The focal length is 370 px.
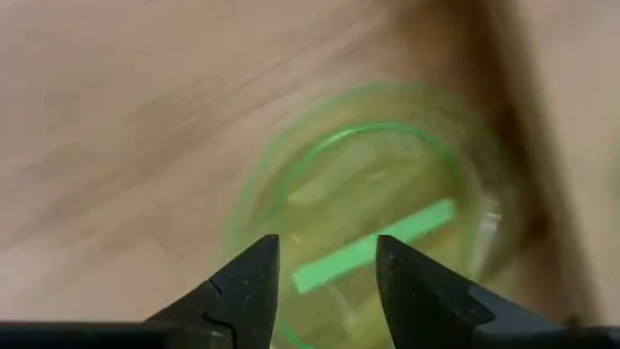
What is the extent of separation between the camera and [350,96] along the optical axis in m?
0.175

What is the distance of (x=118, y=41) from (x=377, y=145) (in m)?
0.121

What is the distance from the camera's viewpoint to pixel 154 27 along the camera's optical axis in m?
0.139

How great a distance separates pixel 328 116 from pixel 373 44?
0.041m

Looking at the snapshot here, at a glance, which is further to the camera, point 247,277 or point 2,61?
point 2,61

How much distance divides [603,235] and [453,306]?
0.584 ft

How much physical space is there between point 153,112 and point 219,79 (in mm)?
30

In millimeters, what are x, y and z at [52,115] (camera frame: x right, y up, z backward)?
(-93, 21, -129)

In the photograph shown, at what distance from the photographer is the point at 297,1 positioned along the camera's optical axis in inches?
6.31

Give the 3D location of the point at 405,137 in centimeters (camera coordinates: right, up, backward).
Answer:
(4.9, 1.9, -19.0)

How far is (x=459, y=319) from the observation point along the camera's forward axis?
62 mm

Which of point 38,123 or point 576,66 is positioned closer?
point 38,123

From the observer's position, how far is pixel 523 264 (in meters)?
0.236

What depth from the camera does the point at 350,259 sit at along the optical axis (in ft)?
0.609

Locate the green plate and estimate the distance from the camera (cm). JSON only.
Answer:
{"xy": [370, 224], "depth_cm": 18.8}

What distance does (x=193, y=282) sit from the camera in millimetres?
156

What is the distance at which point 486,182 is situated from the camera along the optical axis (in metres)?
0.214

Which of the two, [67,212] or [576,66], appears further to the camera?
[576,66]
